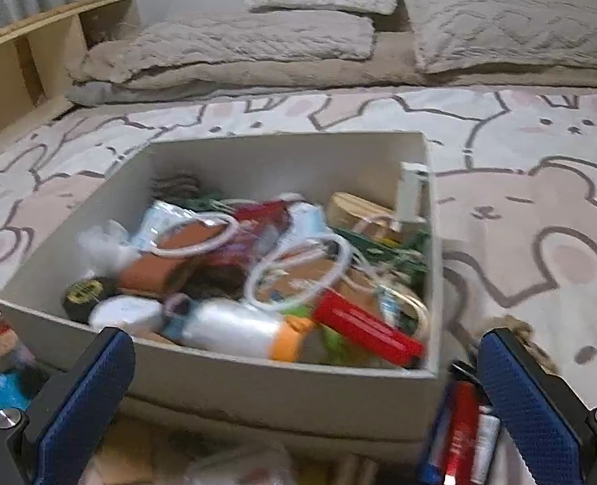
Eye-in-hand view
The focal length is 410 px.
depth at the point at (x=576, y=297)	306 millimeters.
the red battery pack near (x=459, y=446) observed depth	221 millimeters.
the point at (x=554, y=418) vs the point at (x=68, y=192) nearer	The point at (x=554, y=418).
